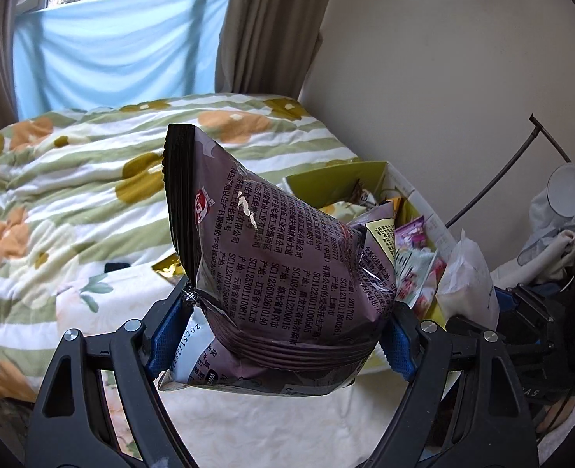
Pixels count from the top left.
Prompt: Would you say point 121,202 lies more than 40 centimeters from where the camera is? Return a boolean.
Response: true

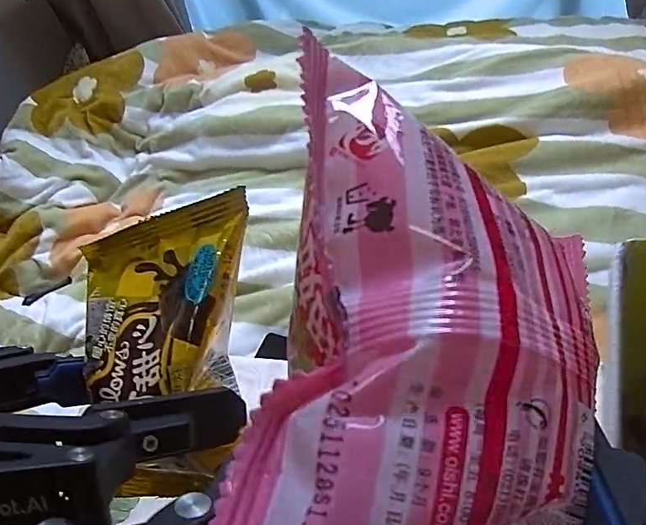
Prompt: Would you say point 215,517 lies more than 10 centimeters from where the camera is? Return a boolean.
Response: false

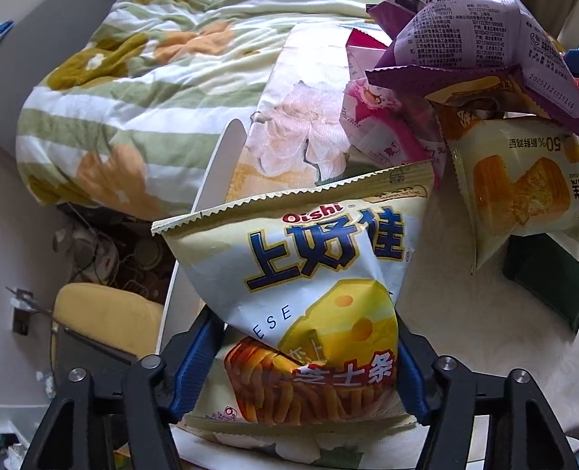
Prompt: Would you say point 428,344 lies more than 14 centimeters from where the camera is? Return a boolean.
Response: false

